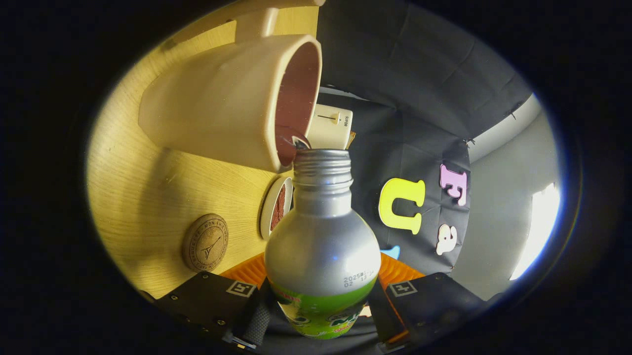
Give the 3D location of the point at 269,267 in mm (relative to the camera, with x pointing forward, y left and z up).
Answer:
(76, 29, -54)

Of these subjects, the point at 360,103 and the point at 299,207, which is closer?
the point at 299,207

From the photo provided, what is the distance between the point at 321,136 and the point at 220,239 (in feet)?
1.090

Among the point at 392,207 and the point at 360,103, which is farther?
the point at 360,103

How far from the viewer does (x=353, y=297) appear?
6.6cm

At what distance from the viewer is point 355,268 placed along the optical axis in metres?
0.068

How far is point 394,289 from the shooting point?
6.1cm

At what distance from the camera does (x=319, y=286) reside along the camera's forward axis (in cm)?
6.2

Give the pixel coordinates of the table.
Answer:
[143, 197]

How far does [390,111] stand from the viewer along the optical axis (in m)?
0.819

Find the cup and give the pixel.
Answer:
(227, 103)

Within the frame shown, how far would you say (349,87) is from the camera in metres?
0.724

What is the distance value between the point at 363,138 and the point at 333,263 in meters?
0.794

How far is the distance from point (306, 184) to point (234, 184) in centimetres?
15.4

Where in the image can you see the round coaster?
(205,243)

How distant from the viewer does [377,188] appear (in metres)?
0.712

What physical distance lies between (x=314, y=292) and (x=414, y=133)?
1027 millimetres

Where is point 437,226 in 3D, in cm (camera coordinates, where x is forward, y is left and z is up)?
(72.1, -67.3, -27.6)

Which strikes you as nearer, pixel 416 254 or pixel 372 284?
pixel 372 284

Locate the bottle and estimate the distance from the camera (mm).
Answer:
[322,236], 71 mm

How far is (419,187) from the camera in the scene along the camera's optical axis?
0.743 meters
